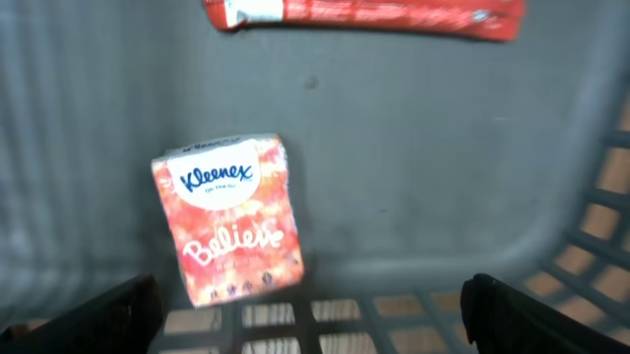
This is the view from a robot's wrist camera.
[request] Give the depth of the point at [450, 245] relative to the camera. No need to be exact. Answer in a sentence.
[reply] The point at [450, 245] has a depth from the camera of 0.20 m.
[request] Which is nearer to us in this shot, the point at [159, 100] or the point at [612, 282]? Answer in a sentence.
[reply] Out of the point at [159, 100] and the point at [612, 282], closest to the camera is the point at [159, 100].
[request] I'm trying to figure out how much farther back the point at [420, 287] is than the point at [89, 332]. Any idea? No need to be exact. Answer in a sentence.
[reply] The front-to-back separation from the point at [89, 332] back to the point at [420, 287] is 0.12 m.
[request] Is distance camera to the point at [244, 104] smaller than 0.3 m? (Y/N)
[reply] Y
[request] How far off is the point at [420, 287] from the point at [612, 282]? No need to be exact. Answer in a sentence.
[reply] The distance of the point at [612, 282] from the point at [420, 287] is about 0.10 m.
